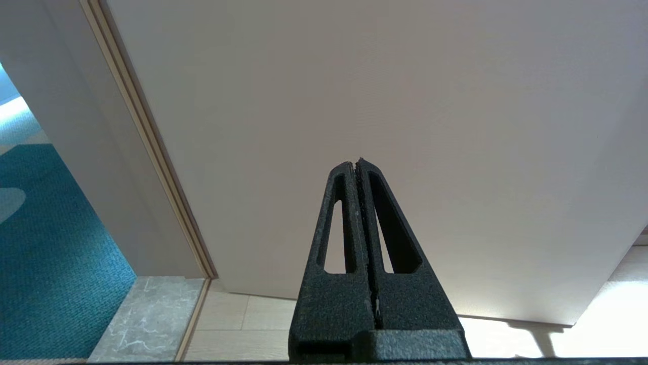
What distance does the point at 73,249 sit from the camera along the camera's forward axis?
1.17m

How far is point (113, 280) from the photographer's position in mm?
1038

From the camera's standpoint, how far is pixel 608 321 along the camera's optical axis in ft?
2.75

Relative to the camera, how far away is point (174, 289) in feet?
3.19

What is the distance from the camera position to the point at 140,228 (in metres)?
0.89

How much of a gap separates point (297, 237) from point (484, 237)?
16.11 inches

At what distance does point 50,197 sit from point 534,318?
1881 mm

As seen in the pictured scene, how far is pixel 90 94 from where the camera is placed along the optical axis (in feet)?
2.17

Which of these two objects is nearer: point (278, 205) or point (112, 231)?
point (278, 205)

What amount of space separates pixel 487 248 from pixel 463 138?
28.1 centimetres

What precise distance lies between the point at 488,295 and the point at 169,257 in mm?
859

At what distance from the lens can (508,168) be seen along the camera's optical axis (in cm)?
59.3

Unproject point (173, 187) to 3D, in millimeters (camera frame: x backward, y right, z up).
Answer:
(-766, -355, -6)

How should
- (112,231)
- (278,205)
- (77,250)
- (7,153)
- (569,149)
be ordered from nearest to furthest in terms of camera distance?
(569,149)
(278,205)
(112,231)
(77,250)
(7,153)

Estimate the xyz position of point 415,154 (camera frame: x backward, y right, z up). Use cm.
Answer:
(-60.4, 16.3, 5.7)

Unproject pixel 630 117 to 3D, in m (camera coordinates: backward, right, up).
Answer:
(-0.511, 0.472, 0.104)

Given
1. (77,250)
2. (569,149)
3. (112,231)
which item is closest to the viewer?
(569,149)

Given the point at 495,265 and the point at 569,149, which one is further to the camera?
the point at 495,265

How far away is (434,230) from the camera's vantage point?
704 mm

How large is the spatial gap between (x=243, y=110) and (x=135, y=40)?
0.21m

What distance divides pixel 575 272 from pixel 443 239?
30.2 cm

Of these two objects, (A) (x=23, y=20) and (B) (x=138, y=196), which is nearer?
(A) (x=23, y=20)

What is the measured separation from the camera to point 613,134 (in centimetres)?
53.0
